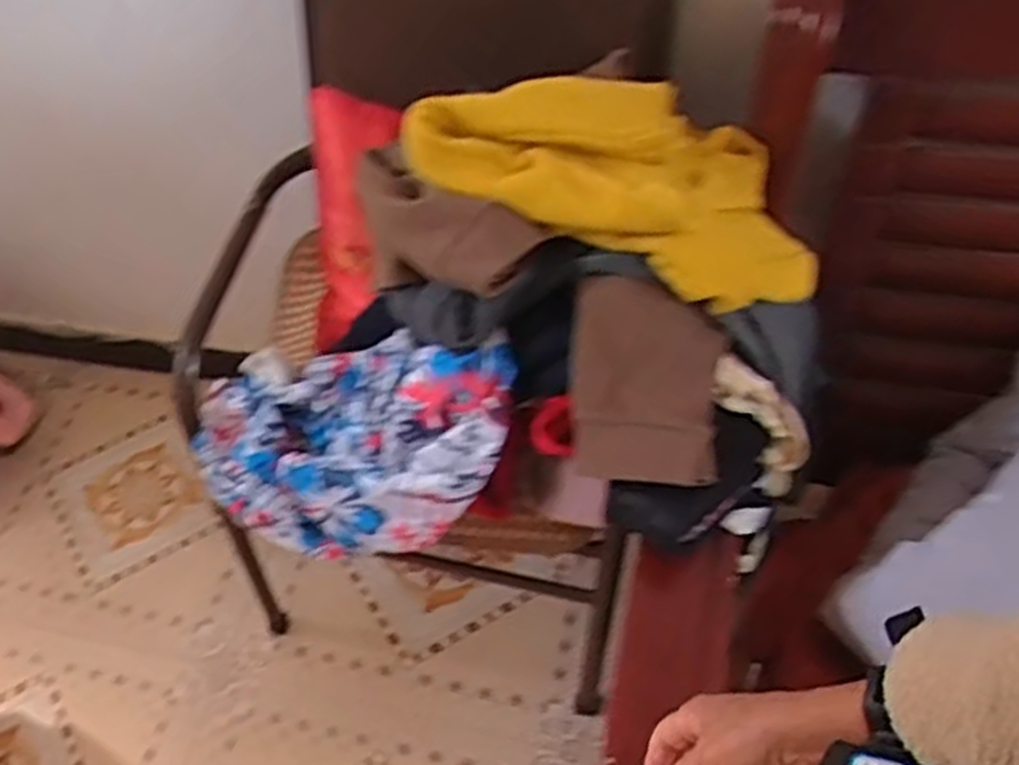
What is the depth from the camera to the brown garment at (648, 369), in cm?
85.4
